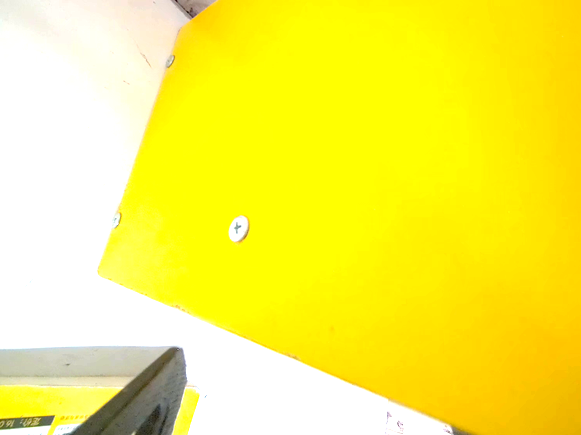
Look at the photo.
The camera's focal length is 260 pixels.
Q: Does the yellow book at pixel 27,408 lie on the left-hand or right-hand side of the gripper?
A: left
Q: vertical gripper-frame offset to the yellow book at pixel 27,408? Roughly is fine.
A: 7 cm down
